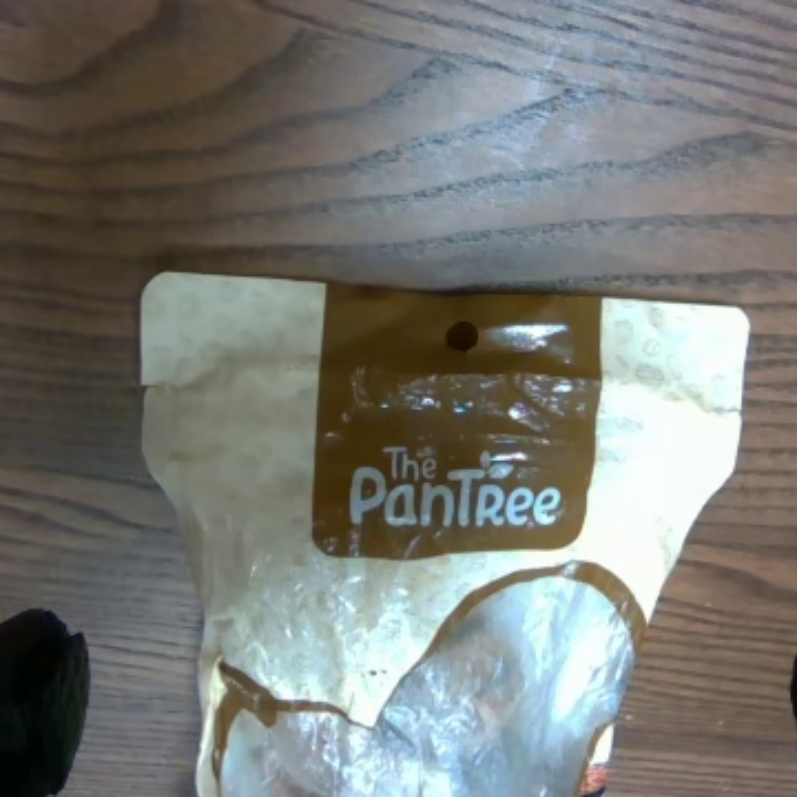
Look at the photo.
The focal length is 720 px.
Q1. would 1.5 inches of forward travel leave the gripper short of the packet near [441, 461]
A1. Yes

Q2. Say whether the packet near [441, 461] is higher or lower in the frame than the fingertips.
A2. Higher

